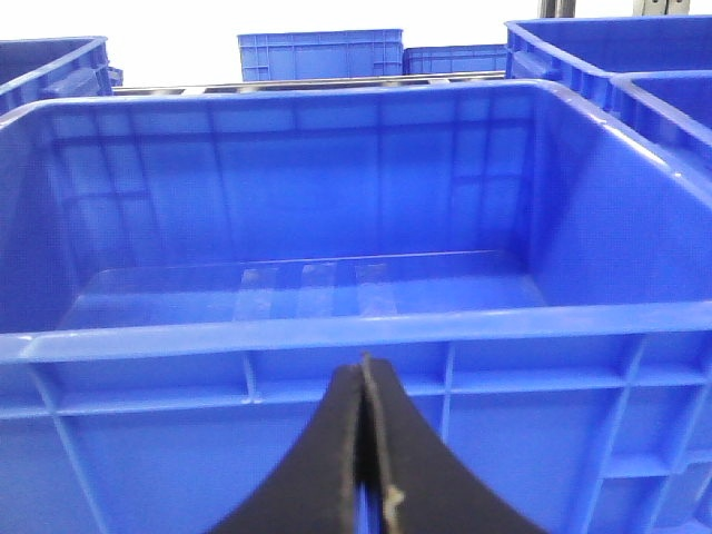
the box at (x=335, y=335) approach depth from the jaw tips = 5.1 cm.
